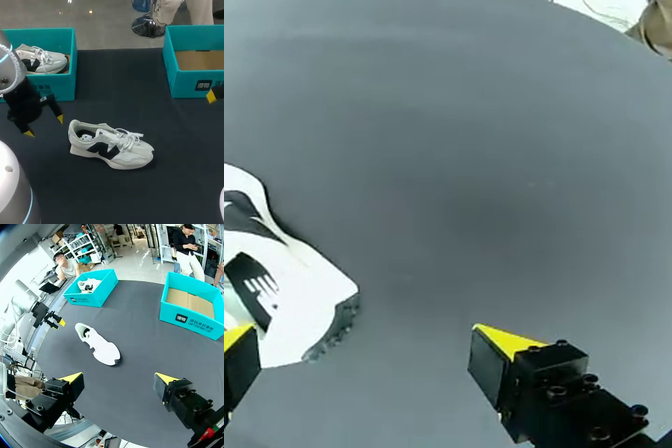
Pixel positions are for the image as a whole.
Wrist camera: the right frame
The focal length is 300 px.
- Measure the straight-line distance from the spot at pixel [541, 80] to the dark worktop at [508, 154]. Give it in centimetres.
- 10.0 cm
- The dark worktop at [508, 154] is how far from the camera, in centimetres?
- 27.6 cm
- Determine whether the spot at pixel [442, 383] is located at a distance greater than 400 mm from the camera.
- No
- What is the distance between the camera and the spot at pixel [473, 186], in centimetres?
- 27.2 cm
